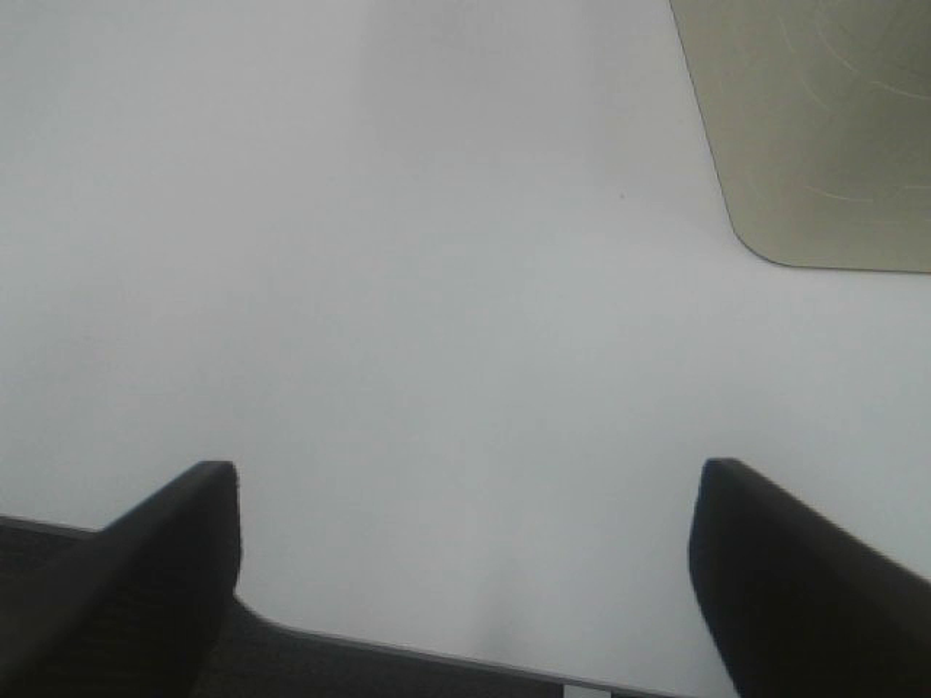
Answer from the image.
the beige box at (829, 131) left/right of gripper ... right
